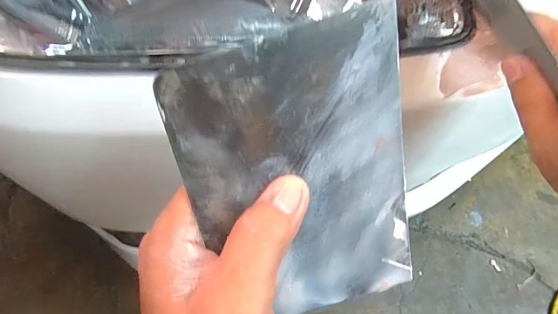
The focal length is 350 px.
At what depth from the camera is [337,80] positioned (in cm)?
14.3

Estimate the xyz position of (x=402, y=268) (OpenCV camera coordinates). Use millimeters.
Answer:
(66, 59, 183)

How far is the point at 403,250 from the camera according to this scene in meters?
0.180

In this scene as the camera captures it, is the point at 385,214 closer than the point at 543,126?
Yes

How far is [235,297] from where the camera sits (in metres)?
0.122

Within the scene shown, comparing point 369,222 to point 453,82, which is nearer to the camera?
point 369,222

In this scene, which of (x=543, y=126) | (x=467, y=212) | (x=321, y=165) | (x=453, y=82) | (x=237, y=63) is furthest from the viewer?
(x=467, y=212)

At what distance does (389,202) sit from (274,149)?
0.066 m

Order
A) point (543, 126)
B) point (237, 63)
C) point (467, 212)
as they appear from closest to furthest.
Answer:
1. point (237, 63)
2. point (543, 126)
3. point (467, 212)

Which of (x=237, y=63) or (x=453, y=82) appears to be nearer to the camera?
(x=237, y=63)

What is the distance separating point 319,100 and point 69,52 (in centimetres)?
16.1

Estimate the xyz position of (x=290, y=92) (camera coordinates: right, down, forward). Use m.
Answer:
(0.005, -0.026, 0.140)

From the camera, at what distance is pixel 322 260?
17.0 centimetres

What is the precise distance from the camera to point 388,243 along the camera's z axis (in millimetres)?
176

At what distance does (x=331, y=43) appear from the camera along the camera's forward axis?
0.452 feet

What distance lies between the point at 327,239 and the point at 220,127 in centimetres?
7.4

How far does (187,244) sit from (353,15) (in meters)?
0.111

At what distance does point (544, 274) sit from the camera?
2.680ft

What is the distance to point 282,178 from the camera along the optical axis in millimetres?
146

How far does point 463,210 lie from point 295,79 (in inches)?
36.44

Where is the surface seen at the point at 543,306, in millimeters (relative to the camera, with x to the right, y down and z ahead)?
(609, 343, 776)

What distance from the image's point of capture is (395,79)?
0.148 metres
